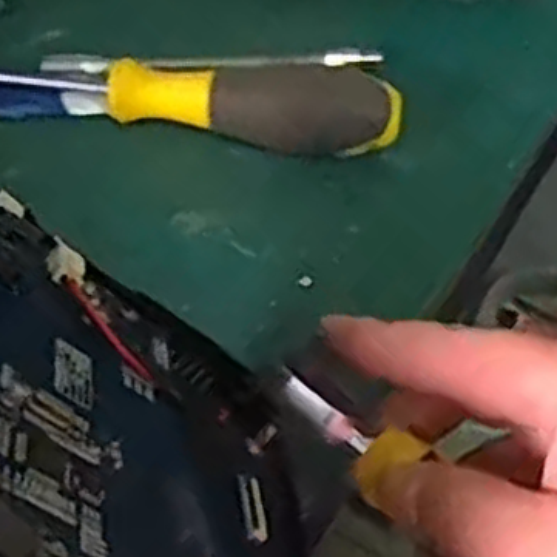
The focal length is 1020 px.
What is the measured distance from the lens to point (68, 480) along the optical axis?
20.6cm

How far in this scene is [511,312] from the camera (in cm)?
142.6

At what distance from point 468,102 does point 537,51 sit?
49mm

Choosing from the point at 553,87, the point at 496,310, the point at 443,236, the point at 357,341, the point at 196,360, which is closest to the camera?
the point at 357,341

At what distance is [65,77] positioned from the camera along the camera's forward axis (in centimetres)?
41.6

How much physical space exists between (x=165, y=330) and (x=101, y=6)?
0.744 feet

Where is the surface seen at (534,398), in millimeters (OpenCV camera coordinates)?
(58, 27, 230)

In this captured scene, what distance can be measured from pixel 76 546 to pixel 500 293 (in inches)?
51.35

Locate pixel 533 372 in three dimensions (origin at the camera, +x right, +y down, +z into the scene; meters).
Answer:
(0.058, 0.022, 0.232)

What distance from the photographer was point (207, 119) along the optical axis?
0.399 metres

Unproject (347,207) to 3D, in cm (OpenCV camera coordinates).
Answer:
(2.8, -2.8, 40.7)

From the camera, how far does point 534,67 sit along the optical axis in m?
0.456

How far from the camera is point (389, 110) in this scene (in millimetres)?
390

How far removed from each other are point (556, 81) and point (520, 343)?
24.4 cm

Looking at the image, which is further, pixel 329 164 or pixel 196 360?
pixel 329 164

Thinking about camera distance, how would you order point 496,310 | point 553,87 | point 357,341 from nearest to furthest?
point 357,341 → point 553,87 → point 496,310

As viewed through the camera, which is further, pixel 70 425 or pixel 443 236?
pixel 443 236

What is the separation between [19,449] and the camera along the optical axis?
0.661 feet

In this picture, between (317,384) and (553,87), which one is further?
(553,87)

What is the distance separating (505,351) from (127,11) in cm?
30.0

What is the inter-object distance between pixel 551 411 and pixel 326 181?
0.199 metres

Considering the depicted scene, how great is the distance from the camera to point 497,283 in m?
1.460

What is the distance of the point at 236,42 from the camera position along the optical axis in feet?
1.535
